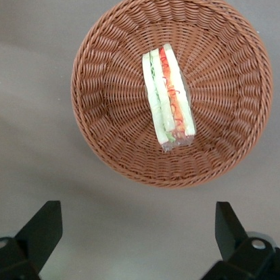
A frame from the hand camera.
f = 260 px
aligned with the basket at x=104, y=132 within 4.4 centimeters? nope
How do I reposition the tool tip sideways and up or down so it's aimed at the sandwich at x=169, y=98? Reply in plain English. Adjust 2.4 centimeters right and 5.1 centimeters up.
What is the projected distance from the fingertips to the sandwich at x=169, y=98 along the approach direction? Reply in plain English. Roughly 18.5 centimeters ahead of the tips.
